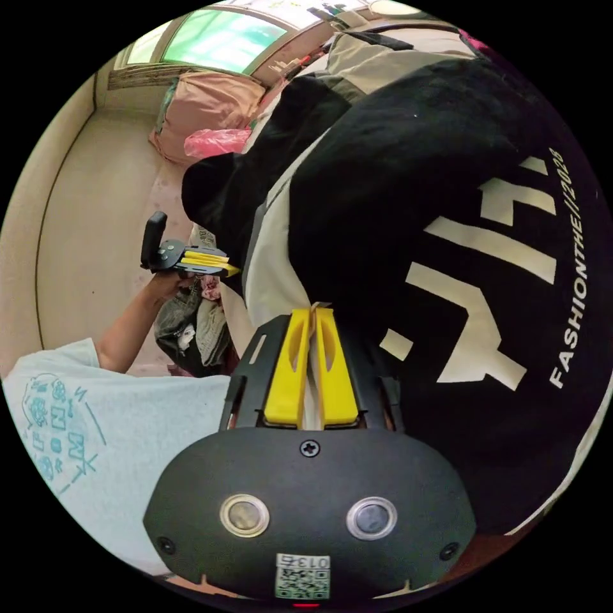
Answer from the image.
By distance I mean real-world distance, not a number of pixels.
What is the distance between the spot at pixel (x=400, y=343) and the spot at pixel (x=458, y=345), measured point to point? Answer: 43 mm
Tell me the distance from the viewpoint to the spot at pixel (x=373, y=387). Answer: 68 mm
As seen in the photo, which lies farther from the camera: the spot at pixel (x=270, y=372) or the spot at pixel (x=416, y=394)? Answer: The spot at pixel (x=416, y=394)
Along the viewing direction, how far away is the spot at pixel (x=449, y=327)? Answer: 99 mm
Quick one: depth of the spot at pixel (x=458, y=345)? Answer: 94 mm
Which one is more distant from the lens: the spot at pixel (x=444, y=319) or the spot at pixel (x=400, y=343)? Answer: The spot at pixel (x=400, y=343)
